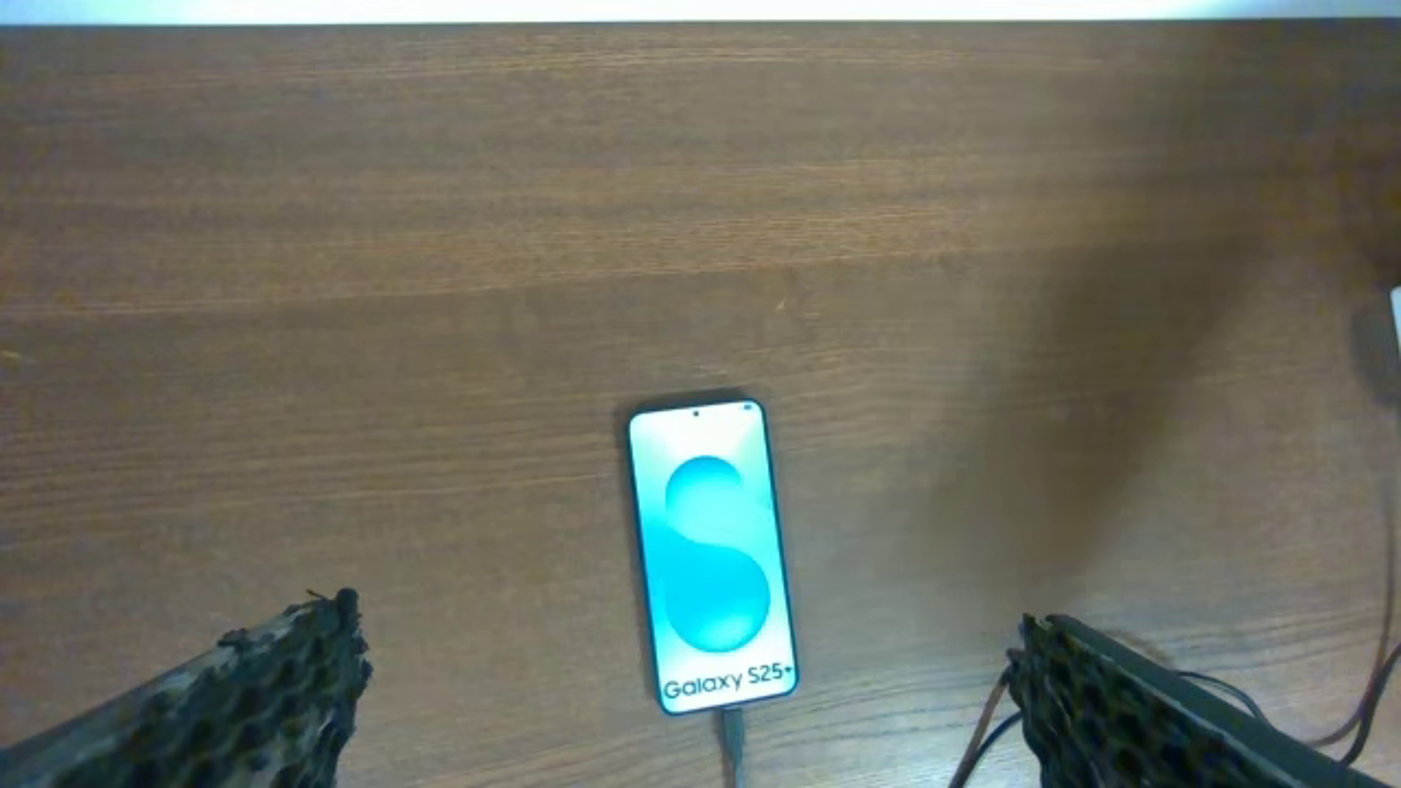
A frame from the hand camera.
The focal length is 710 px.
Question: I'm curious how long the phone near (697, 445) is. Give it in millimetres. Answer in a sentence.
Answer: The true length of the phone near (697, 445), not its pixel size, is 157 mm.

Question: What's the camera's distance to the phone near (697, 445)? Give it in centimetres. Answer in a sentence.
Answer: The distance from the camera to the phone near (697, 445) is 37.8 cm.

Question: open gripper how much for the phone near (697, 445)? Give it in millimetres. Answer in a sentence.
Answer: The phone near (697, 445) measures 74 mm across.

